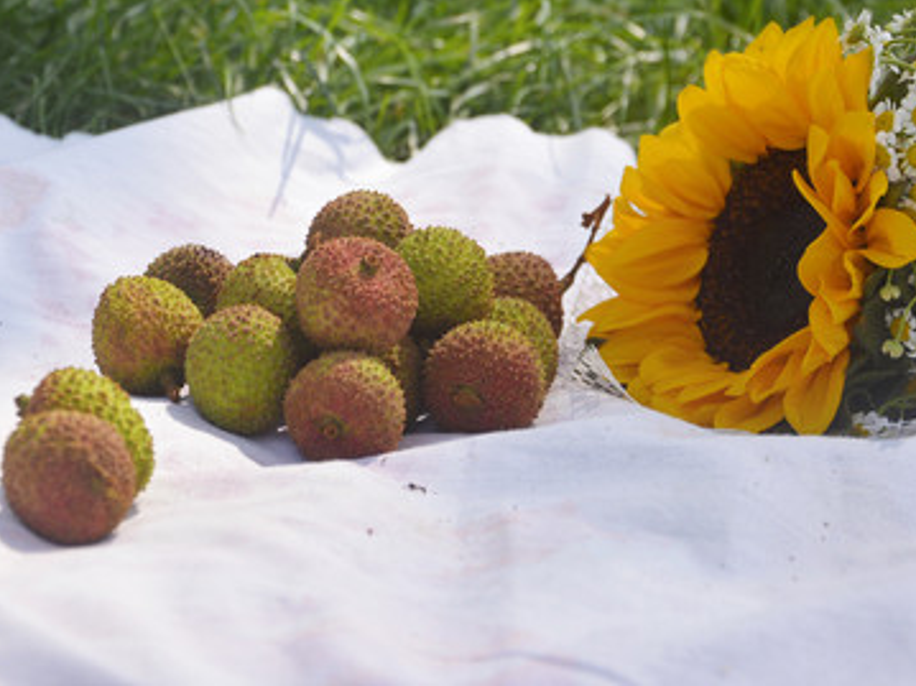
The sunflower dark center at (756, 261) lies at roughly 67 cm from the camera.
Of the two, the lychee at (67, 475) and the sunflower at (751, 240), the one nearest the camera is the lychee.
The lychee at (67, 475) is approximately 3 cm in width.
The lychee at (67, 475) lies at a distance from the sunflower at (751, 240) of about 21 cm.
